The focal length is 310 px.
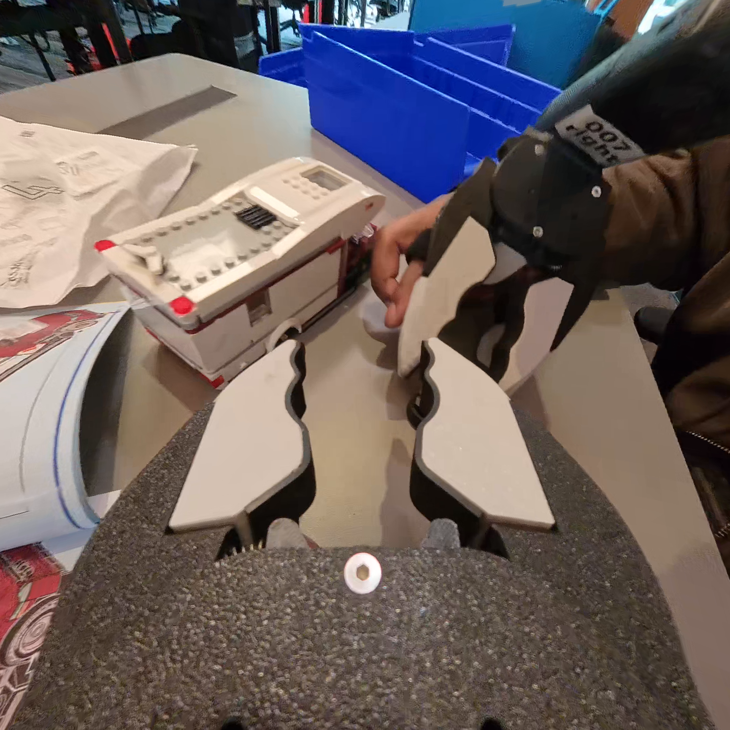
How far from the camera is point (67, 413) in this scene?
0.128m

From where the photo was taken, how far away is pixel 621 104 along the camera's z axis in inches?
4.76

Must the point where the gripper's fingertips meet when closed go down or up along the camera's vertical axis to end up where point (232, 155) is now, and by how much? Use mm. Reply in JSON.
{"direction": "up", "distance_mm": 245}

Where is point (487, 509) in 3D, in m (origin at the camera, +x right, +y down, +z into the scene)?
(0.025, 0.030, 0.063)

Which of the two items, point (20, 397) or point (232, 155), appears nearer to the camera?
point (20, 397)

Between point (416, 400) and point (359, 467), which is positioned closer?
point (359, 467)

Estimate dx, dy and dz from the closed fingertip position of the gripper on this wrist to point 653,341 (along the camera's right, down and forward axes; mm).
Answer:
(357, -18, 234)

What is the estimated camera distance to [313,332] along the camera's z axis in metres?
0.232

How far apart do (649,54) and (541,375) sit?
0.184 metres

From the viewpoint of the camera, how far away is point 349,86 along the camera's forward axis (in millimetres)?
366

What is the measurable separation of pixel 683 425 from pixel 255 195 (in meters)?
0.362

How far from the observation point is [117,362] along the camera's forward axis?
0.634 feet

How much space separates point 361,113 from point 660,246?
0.350 meters

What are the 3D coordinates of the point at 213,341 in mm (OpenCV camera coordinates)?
(-77, -12, 156)

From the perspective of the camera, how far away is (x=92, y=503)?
0.472ft

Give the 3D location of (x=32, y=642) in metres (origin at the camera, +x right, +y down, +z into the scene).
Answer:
(-0.124, 0.104, 0.114)

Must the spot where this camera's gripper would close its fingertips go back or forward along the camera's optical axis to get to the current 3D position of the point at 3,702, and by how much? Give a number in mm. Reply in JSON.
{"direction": "back", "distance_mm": 38}

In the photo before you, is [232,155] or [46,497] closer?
[46,497]

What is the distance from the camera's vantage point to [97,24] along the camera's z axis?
1.416 m

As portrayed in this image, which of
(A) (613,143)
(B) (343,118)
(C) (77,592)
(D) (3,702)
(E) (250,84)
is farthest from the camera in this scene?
(E) (250,84)

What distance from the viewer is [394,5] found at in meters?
4.149

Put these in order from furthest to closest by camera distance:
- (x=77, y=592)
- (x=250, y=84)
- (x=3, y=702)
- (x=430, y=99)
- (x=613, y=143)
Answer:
1. (x=250, y=84)
2. (x=430, y=99)
3. (x=613, y=143)
4. (x=3, y=702)
5. (x=77, y=592)

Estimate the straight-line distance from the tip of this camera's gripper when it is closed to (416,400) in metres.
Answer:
0.081

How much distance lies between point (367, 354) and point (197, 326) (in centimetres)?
11.7

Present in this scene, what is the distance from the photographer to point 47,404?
0.424 ft

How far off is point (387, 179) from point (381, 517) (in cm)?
39.8

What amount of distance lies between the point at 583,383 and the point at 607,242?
0.136 m
